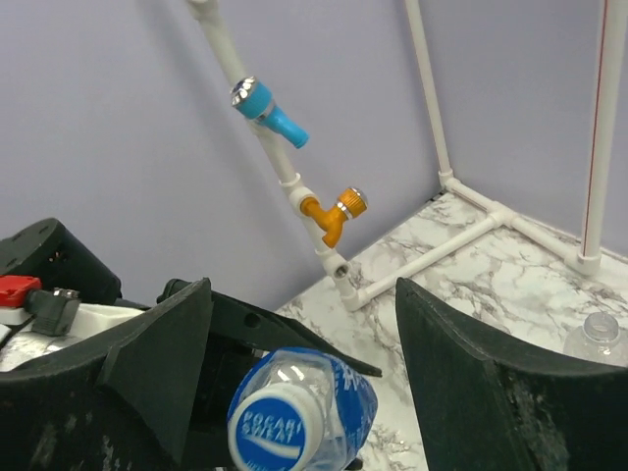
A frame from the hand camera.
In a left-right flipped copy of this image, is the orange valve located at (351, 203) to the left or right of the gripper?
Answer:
Left
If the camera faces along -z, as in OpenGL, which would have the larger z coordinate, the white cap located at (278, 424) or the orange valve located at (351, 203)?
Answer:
The white cap
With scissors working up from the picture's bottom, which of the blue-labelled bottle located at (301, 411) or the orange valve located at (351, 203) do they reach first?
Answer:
The blue-labelled bottle
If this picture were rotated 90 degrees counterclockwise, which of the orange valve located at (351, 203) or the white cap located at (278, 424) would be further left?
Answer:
The orange valve
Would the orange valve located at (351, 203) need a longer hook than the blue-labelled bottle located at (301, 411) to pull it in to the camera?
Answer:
Yes
